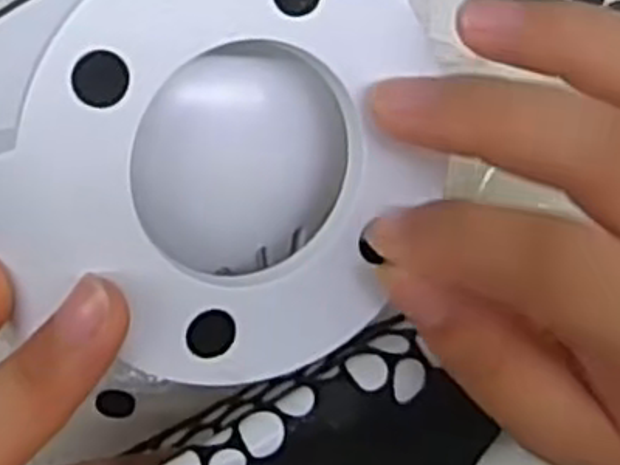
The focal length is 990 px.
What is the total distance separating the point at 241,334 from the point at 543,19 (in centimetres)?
8.2

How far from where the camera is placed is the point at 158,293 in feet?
0.60

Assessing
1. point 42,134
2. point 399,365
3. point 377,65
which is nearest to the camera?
point 42,134

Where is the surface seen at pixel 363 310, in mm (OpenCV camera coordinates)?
(11, 16, 204)

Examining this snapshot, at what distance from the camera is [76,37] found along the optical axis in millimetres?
164

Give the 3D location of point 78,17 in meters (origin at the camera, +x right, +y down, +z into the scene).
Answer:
(-0.039, -0.036, 0.163)

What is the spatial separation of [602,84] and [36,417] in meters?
0.12

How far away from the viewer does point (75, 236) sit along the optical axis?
6.87 inches

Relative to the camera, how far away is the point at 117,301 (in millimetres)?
172

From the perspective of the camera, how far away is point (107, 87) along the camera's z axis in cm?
16.8

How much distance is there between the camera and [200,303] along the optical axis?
0.19 metres

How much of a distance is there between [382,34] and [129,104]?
0.168 ft

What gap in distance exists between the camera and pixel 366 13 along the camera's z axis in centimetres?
18.6

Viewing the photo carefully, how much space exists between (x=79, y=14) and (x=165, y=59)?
17 mm

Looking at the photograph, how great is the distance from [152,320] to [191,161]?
3.3cm

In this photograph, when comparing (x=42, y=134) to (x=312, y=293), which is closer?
(x=42, y=134)

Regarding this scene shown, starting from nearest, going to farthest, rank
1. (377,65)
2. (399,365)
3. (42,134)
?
(42,134), (377,65), (399,365)

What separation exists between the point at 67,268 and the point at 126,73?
3.7 cm

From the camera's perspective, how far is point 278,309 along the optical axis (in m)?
0.20

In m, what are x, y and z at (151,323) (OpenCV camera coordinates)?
(-0.030, 0.017, 0.184)

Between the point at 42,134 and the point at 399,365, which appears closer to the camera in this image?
the point at 42,134

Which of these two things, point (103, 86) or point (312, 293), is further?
point (312, 293)

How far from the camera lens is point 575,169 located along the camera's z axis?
175mm
